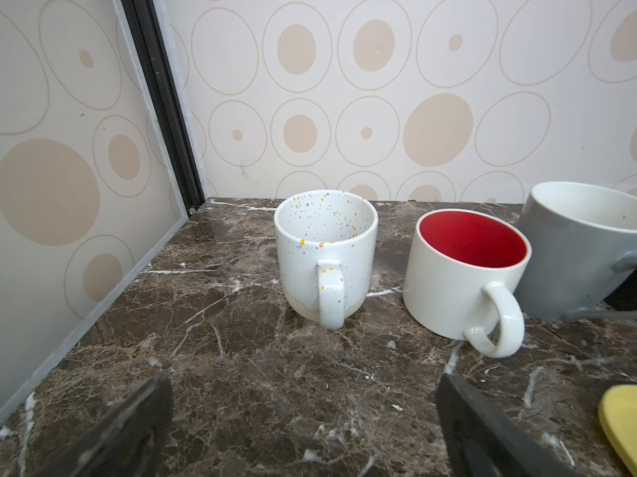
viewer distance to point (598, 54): 38.0 centimeters.
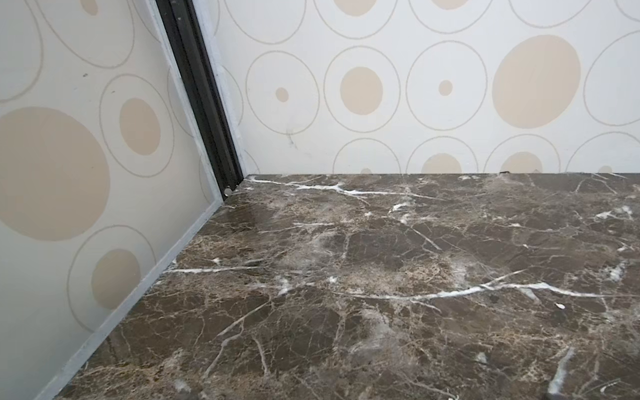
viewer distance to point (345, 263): 31.8 centimeters.
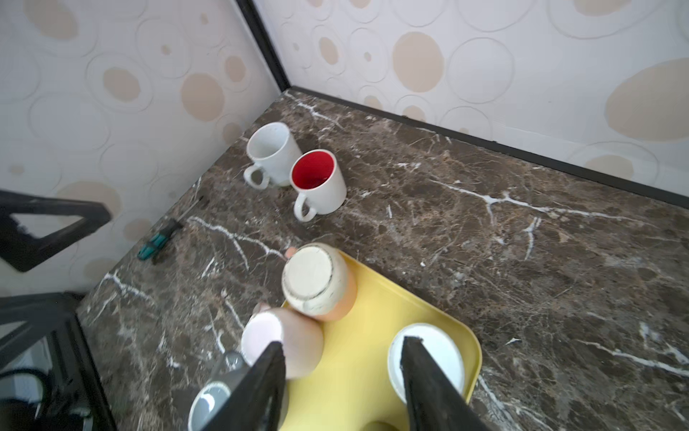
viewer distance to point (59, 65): 42.1 centimeters.
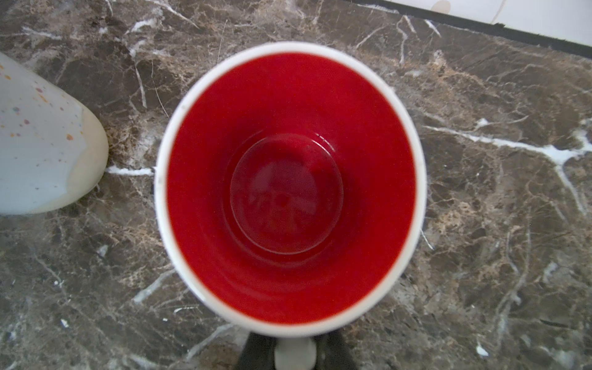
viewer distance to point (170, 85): 18.7 centimeters.
